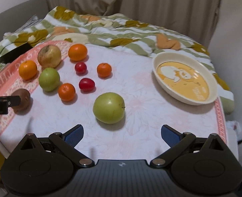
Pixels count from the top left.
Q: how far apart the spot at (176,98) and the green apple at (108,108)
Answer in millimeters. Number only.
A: 149
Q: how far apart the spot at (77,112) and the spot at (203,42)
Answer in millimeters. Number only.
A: 1475
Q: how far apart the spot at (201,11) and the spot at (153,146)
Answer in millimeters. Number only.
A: 1472
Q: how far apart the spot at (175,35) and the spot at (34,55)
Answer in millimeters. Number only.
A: 1154
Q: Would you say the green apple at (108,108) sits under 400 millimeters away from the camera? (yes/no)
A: yes
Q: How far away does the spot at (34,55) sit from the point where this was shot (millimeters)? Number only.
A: 346
